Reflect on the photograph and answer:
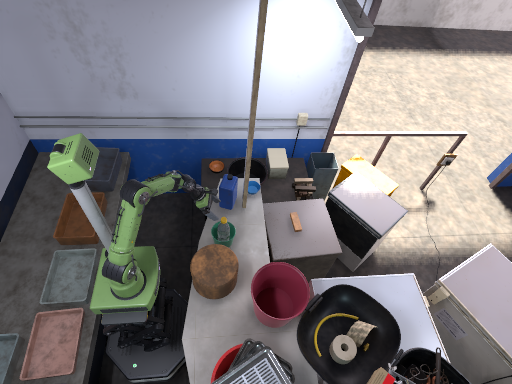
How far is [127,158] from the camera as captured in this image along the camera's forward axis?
2424 millimetres

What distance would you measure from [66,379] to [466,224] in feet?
10.760

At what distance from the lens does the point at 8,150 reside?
206.9cm

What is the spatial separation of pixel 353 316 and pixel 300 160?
146.1cm

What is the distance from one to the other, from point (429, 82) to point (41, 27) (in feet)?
14.814

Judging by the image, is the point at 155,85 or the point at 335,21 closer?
the point at 335,21

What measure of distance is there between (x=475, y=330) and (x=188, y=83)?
6.934 ft

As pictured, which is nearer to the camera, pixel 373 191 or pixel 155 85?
pixel 155 85

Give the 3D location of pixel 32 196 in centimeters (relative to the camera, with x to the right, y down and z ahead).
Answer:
(-148.3, 3.0, 215.0)

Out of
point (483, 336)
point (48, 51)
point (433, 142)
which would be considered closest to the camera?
point (483, 336)

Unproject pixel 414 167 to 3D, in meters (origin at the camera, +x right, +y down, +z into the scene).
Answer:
(1.675, -0.259, 3.424)

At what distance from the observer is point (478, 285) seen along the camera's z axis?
1702 mm

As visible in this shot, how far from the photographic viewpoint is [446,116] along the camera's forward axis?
13.193ft

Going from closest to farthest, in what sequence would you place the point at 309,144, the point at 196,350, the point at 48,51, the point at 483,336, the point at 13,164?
the point at 196,350
the point at 483,336
the point at 48,51
the point at 13,164
the point at 309,144

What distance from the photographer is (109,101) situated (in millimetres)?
2123

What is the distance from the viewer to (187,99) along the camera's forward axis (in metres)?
2.166

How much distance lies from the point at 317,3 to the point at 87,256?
1.944 metres

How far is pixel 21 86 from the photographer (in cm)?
198.2

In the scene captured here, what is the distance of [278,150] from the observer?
8.287ft

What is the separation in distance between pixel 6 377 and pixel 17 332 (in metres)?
0.226

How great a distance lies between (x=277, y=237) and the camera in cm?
195.9

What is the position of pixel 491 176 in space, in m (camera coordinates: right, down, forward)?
(2.444, -0.161, 3.362)

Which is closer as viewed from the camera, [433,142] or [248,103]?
[248,103]
